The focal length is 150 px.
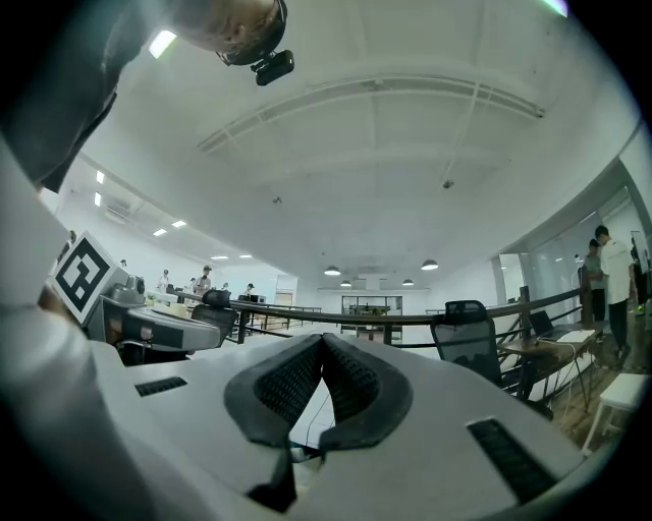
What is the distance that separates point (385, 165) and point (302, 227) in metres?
2.753

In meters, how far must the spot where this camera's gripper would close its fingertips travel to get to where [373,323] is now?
1.150

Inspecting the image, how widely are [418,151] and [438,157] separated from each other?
412mm

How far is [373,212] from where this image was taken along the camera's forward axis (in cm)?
371.5

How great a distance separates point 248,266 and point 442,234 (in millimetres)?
7359

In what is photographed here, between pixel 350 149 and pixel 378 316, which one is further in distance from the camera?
pixel 350 149

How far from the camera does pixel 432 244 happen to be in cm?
461.6

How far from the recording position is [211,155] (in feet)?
6.726

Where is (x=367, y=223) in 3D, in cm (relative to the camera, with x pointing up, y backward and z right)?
(96.3, -413.8, 112.4)

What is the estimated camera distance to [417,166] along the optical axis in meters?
2.391

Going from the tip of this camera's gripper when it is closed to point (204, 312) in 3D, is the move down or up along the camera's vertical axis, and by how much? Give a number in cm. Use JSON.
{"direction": "down", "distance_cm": 45.3}

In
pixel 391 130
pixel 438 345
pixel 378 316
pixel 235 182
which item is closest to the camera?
pixel 438 345

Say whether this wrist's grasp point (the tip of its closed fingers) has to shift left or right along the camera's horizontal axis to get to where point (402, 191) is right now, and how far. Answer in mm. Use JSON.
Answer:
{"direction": "right", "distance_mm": 1673}

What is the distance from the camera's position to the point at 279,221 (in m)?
3.969

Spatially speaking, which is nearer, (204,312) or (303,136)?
(204,312)

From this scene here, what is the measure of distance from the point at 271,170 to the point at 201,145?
4.470 feet

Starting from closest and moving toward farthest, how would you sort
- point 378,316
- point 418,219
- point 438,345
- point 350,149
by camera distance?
point 438,345
point 378,316
point 350,149
point 418,219

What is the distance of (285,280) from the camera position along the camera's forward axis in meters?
6.022

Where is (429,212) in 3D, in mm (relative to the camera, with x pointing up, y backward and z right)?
(1168, -3419, 2609)

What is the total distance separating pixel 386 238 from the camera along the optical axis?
4.716 metres

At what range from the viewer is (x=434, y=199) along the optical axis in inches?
119.91

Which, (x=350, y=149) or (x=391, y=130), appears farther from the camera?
(x=350, y=149)

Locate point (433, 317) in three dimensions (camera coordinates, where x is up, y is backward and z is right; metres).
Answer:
(-0.442, -0.964, 0.786)

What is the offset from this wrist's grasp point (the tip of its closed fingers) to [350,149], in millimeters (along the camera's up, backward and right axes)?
(1898, -2171, 418)

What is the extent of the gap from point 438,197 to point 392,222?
1.339 meters

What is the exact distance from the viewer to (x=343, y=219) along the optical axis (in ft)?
13.285

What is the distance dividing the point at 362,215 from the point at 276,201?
7.218 ft
